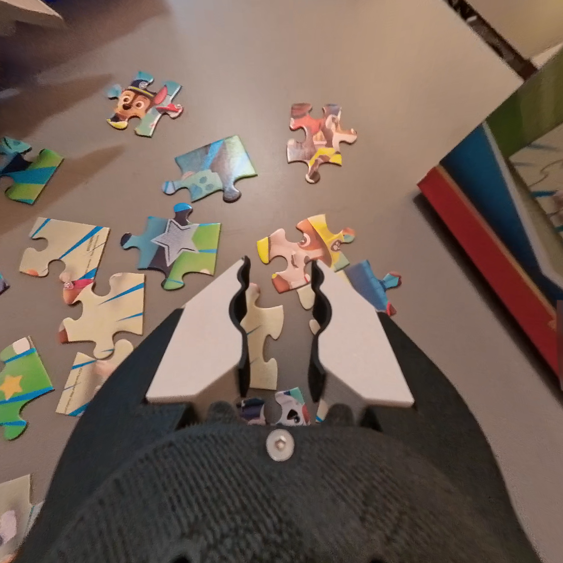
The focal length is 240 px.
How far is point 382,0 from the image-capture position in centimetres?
23.0

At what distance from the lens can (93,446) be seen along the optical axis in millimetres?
53

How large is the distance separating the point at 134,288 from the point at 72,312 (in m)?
0.048

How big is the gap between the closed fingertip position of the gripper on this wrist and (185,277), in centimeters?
7.7

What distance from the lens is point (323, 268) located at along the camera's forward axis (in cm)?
12.2

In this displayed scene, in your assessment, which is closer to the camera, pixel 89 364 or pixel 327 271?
pixel 327 271

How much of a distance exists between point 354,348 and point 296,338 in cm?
9.3

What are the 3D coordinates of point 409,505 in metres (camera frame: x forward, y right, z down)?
(0.042, 0.023, 0.040)

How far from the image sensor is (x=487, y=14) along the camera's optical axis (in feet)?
0.740

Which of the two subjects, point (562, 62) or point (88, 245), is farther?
point (88, 245)

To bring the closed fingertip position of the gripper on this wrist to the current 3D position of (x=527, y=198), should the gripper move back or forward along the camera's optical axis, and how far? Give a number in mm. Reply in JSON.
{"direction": "back", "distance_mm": 24}

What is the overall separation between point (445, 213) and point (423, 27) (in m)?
0.199

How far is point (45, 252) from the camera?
0.181 meters

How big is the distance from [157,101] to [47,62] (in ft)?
0.381

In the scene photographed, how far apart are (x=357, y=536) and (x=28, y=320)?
238mm

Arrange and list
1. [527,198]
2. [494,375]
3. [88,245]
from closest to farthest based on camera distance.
[527,198] → [494,375] → [88,245]

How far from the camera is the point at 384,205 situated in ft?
0.614

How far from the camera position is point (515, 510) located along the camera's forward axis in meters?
0.144

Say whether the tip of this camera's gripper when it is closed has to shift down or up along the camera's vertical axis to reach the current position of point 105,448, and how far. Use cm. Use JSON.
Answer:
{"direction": "down", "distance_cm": 5.2}

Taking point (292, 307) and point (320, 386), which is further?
point (292, 307)

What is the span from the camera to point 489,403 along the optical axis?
156 millimetres

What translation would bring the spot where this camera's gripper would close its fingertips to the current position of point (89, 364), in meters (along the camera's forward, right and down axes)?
(0.011, -0.133, 0.072)

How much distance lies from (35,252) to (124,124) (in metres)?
0.127

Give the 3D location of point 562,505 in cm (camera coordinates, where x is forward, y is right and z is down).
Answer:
(14.4, 17.1, 13.6)

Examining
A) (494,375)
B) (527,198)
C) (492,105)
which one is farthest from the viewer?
(492,105)

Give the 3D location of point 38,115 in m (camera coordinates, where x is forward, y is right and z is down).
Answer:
(0.207, -0.213, -0.146)

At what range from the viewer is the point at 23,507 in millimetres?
147
